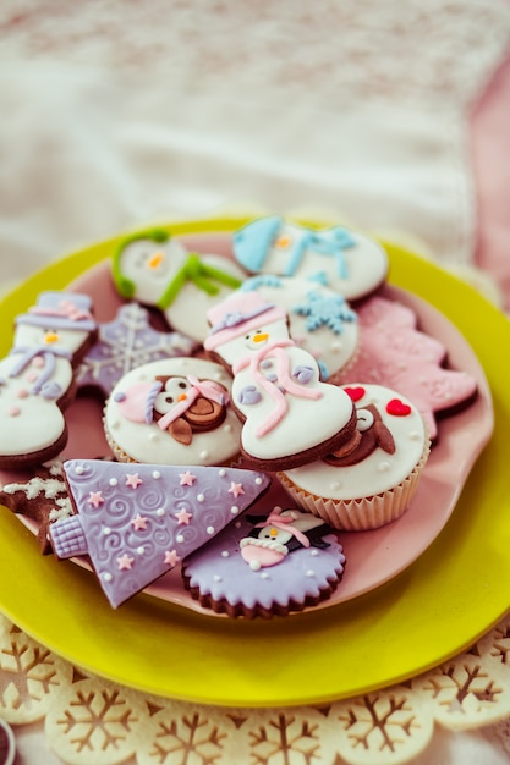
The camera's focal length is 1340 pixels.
distance from camera to the purple christmas tree cookie located at (146, 516)? About 56.5 centimetres
So how far is the cupcake located at (367, 464) from the purple christmas tree cookie located at (146, 516)? About 9.9 centimetres
Estimate the distance between the camera and the snowman cookie located at (277, 386). About 59.0 centimetres
How far is the round cookie with purple icing located at (266, 565) from where the picture was taken? About 55.9 centimetres
What's the depth of the cupcake located at (367, 464) in this frame? About 58.2 centimetres
